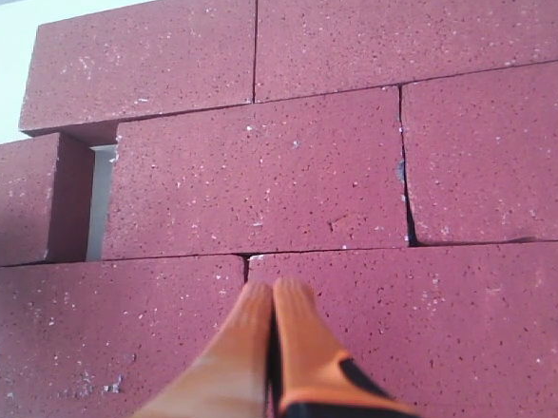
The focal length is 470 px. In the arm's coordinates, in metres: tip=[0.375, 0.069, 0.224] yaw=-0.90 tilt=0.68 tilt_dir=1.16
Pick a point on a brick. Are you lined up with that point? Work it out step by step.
Brick: pixel (465, 330)
Spot straight below the gripper: (379, 309)
Gap right in the image ~ 0.050 m
Gap up in the image ~ -0.010 m
Image right, in the arm's axes = (cos(yaw), sin(yaw)) = (cos(-0.90), sin(-0.90)) = (0.622, -0.783)
Image up, in the arm's axes = (-sin(yaw), cos(yaw)) = (0.783, 0.622)
Move = gap right * image right + gap up * image up = 0.050 * (0.622, -0.783) + (-0.010) * (0.783, 0.622) = (0.023, -0.045) m
Target = tip + move = (0.375, 0.069) + (0.023, -0.045) = (0.398, 0.024) m
Distance to move = sqrt(0.023**2 + (-0.045)**2) = 0.051 m
Lined up (within 0.02 m)? 0.051 >= 0.02, so no
